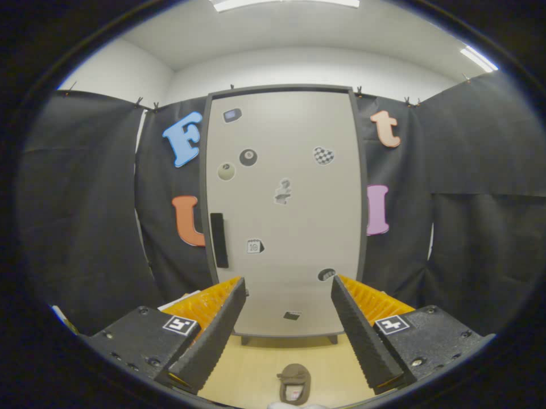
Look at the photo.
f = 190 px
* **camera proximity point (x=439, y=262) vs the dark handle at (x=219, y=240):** dark handle at (x=219, y=240)
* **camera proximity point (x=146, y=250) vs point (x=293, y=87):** point (x=293, y=87)
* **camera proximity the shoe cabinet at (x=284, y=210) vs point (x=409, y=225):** shoe cabinet at (x=284, y=210)
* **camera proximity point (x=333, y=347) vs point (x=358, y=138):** point (x=358, y=138)
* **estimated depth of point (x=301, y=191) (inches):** 14.5
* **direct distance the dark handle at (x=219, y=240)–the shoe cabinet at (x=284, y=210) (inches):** 6.2
